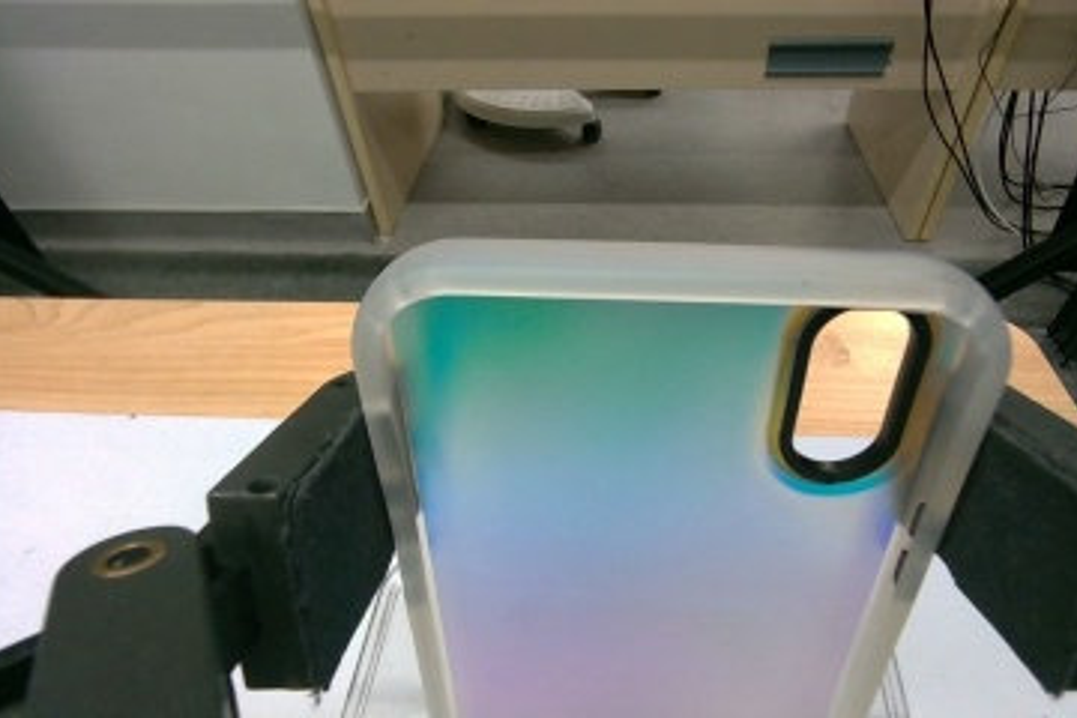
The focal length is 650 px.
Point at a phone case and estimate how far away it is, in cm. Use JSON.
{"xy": [656, 569], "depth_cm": 8.5}
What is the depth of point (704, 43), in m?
1.138
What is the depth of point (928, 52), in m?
1.088
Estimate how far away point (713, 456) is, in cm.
7.7
